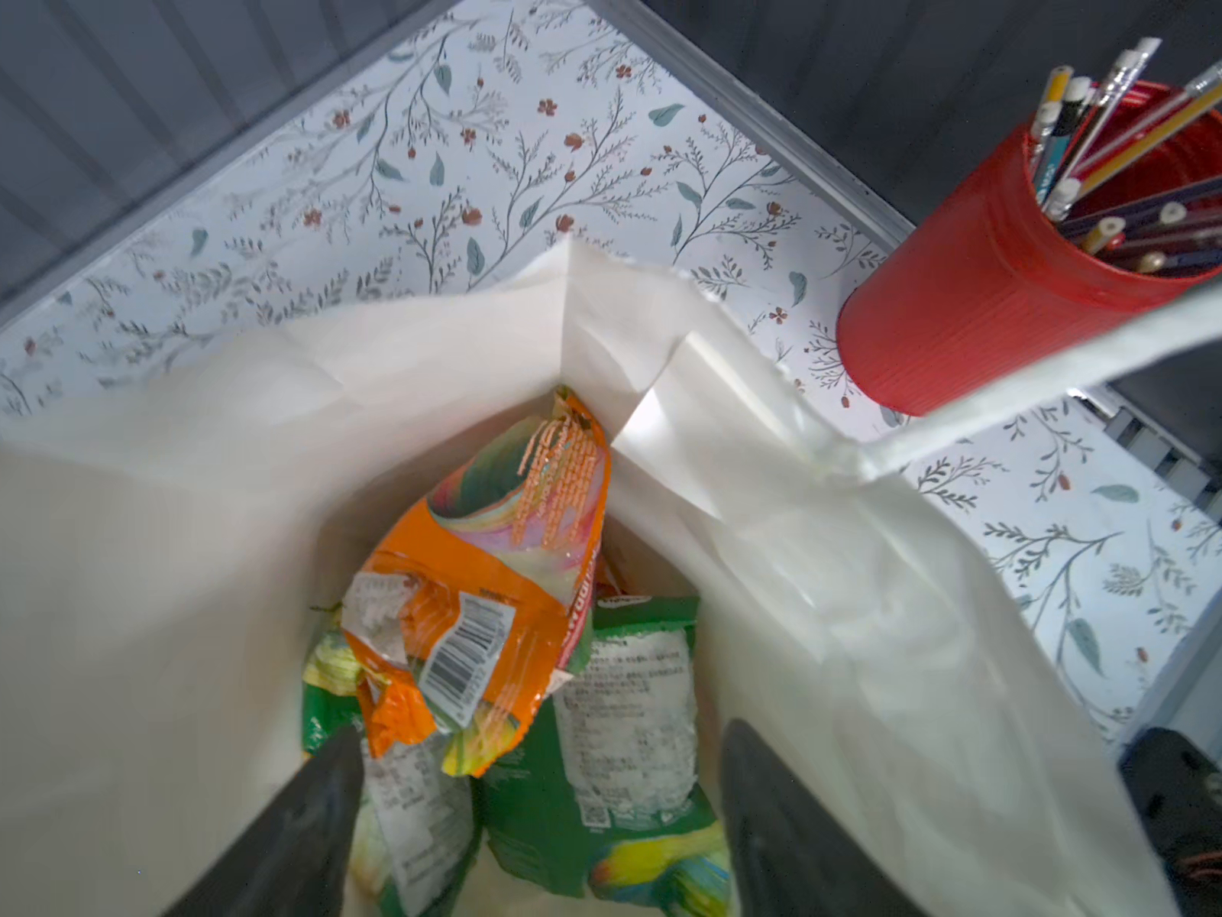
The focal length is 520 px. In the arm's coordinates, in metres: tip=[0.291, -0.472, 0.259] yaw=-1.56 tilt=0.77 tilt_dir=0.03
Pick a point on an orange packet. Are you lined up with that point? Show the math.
Orange packet: pixel (488, 572)
Going straight down, the gripper lands at: (538, 714)
Error right in the picture ~ -0.015 m
Error up in the picture ~ 0.037 m
Picture right, in the arm's axes = (cos(yaw), sin(yaw)) = (cos(-1.56), sin(-1.56)) = (0.011, -1.000)
Picture up, in the arm's axes = (-sin(yaw), cos(yaw)) = (1.000, 0.011)
Move = error right * picture right + error up * picture up = -0.015 * (0.011, -1.000) + 0.037 * (1.000, 0.011) = (0.037, 0.015) m
Target = tip + move = (0.291, -0.472) + (0.037, 0.015) = (0.328, -0.457) m
Distance to move = sqrt(0.037**2 + 0.015**2) = 0.040 m
Lined up (within 0.02 m)? 0.040 >= 0.02, so no
